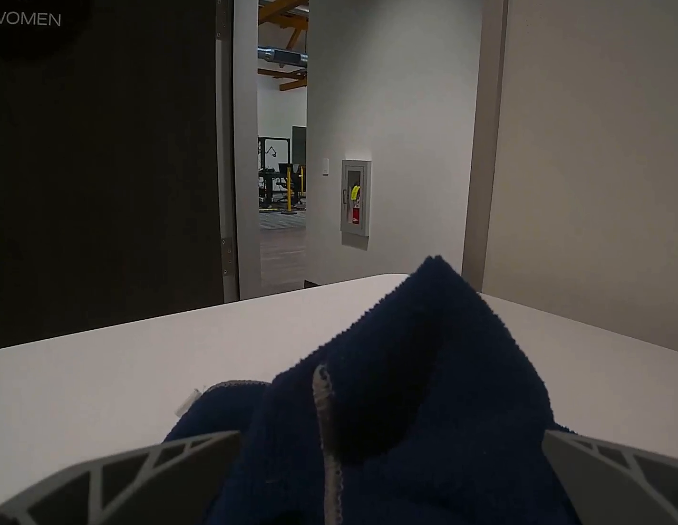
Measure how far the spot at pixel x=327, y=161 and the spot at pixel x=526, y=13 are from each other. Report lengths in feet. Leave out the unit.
9.5
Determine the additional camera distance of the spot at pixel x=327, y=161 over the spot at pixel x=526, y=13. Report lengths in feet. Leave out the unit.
9.4
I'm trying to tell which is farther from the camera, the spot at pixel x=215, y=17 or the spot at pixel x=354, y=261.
spot at pixel x=354, y=261
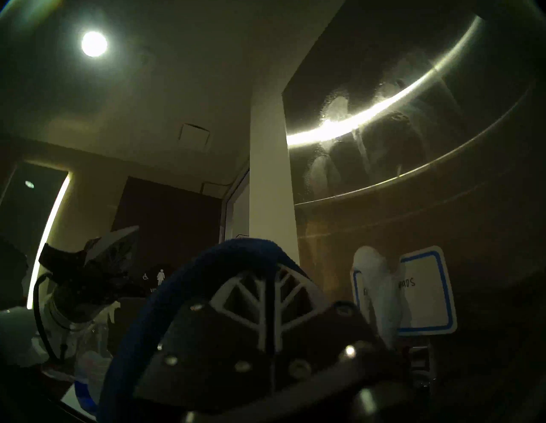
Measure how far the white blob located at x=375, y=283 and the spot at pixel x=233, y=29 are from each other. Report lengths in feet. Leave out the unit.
4.9
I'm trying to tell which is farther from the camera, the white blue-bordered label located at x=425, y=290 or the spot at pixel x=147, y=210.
spot at pixel x=147, y=210
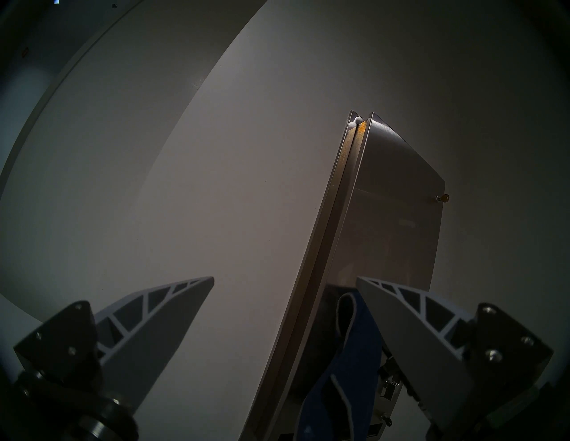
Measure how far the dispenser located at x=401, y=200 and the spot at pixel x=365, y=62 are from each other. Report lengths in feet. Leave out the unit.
1.3
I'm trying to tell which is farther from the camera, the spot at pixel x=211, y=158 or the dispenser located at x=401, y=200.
dispenser located at x=401, y=200
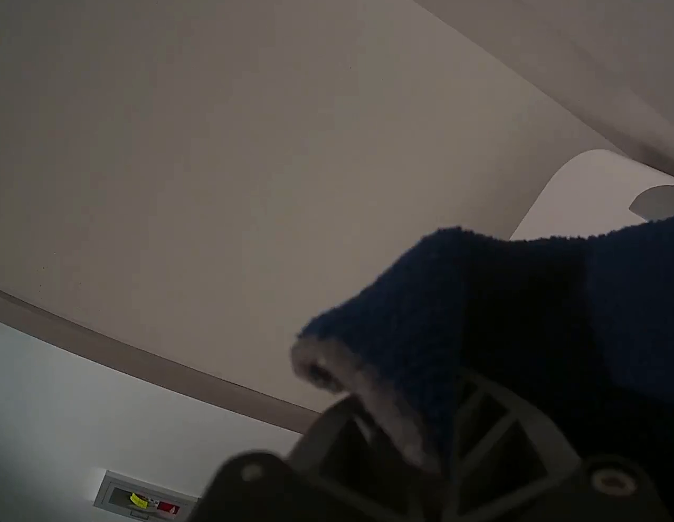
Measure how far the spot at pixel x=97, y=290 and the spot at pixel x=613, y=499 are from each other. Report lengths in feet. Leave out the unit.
1.8
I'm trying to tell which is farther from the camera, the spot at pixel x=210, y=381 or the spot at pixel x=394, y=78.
spot at pixel x=210, y=381
